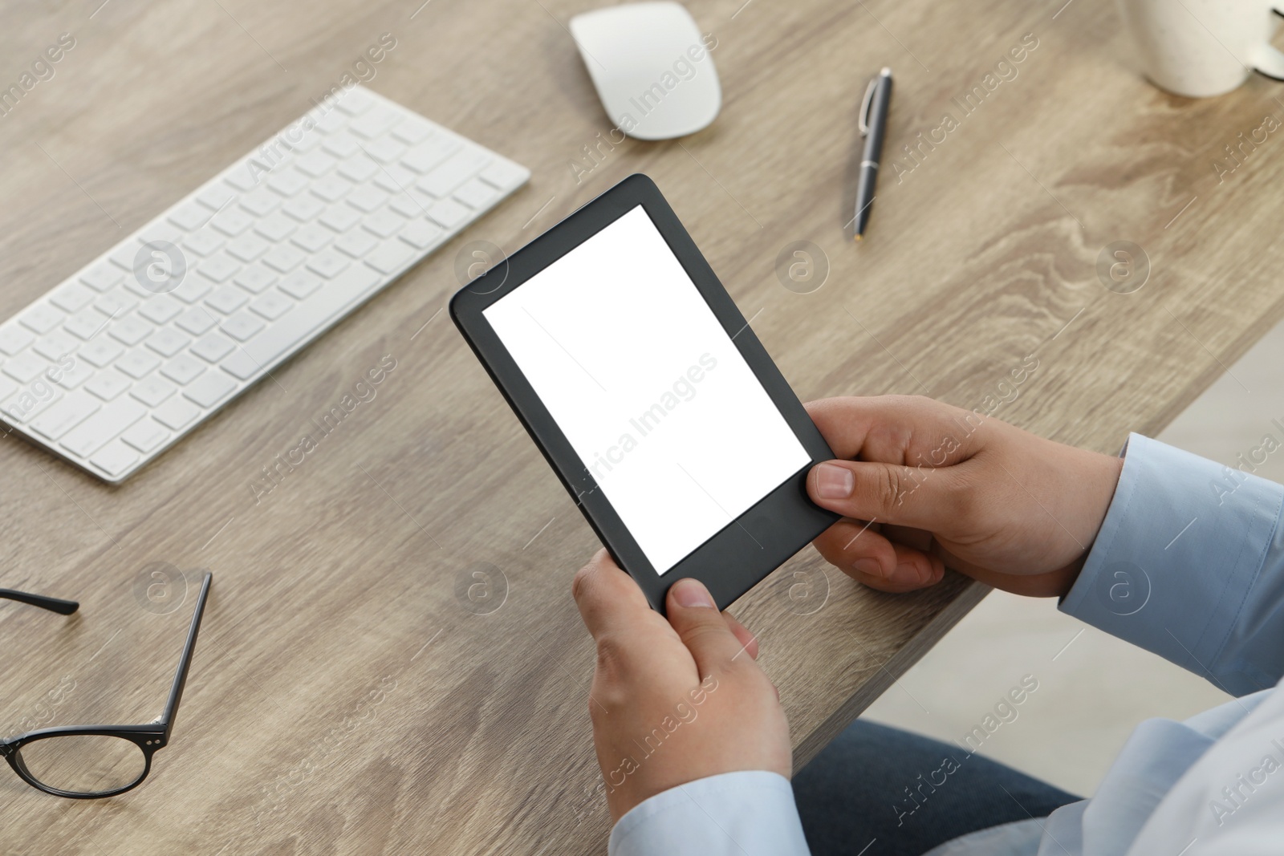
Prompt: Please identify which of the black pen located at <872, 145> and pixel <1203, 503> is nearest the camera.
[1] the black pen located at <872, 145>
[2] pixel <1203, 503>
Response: 2

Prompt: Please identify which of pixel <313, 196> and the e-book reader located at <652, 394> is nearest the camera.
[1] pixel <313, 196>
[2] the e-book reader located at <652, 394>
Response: 2

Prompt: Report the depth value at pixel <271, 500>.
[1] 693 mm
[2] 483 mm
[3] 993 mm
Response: 1

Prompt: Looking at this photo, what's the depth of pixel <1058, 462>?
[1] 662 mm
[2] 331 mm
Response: 1

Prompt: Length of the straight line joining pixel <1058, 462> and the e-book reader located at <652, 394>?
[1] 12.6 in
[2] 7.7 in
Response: 2

